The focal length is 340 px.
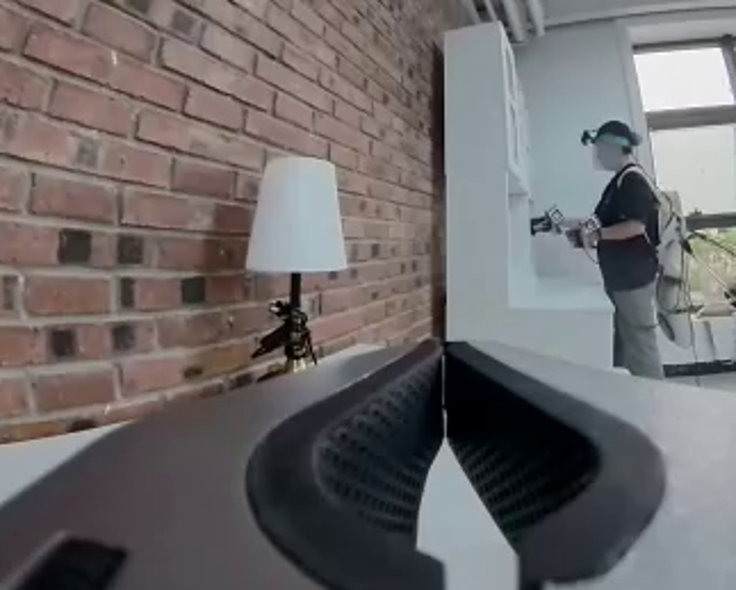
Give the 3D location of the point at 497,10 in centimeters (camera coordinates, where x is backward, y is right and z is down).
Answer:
(-160.7, 81.0, -182.5)

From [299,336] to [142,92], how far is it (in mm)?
431

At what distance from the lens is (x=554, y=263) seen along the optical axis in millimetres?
2052

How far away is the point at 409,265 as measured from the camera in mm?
1146

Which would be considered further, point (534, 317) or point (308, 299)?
point (534, 317)

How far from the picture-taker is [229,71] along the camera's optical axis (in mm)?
501

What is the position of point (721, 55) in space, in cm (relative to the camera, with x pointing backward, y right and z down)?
(-135.9, 276.4, -165.7)

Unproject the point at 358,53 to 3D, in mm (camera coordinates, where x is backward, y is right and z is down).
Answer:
(-780, -48, -640)

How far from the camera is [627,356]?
4.574 ft

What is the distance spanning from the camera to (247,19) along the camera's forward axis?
492 mm

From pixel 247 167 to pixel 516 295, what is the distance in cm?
111.4

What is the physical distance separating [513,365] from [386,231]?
0.938 m

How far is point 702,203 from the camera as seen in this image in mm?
1771

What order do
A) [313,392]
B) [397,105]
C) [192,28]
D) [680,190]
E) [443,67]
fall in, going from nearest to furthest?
[313,392] < [192,28] < [397,105] < [443,67] < [680,190]

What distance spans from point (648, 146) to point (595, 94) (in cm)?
52.8

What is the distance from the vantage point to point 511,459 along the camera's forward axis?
0.285 feet

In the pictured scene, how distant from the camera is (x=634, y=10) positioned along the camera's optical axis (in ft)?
4.537

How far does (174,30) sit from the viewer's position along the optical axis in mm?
400

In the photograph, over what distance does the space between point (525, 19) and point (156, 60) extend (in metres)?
2.394

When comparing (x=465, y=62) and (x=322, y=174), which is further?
(x=465, y=62)

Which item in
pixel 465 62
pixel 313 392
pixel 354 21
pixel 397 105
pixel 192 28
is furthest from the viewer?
pixel 465 62

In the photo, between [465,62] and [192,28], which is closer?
[192,28]

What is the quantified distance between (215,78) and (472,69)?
3.405 ft
